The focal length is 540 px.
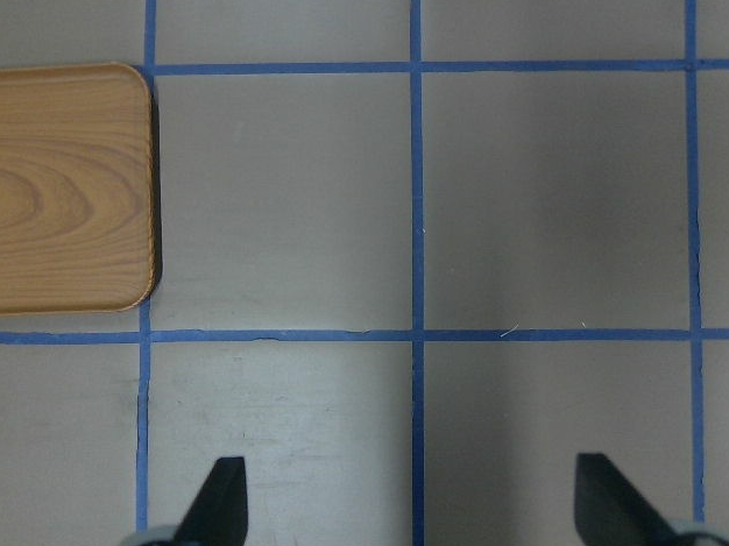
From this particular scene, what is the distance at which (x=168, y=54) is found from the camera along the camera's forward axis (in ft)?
1.608

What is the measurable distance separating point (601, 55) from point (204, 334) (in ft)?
1.422

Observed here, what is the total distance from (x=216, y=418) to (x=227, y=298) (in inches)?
4.16

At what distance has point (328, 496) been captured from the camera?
18.47 inches

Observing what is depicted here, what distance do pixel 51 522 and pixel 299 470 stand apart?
22.5cm

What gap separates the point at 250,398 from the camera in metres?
0.475

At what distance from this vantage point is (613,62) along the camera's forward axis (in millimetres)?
480

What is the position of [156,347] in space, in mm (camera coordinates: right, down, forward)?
(-184, 66, 479)

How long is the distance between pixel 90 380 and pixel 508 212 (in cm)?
39.9

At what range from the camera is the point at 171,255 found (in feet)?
1.581

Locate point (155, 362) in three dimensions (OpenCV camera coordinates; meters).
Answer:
(-0.185, 0.079, 0.478)

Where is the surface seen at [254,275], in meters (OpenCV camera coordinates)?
(-0.098, 0.002, 0.480)

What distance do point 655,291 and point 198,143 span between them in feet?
1.396

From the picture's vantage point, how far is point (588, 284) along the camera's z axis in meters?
0.472

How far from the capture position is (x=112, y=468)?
47.5cm

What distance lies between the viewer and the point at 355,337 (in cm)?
47.5

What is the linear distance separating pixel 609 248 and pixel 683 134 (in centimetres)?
12.2

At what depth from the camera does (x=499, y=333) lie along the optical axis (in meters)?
0.472
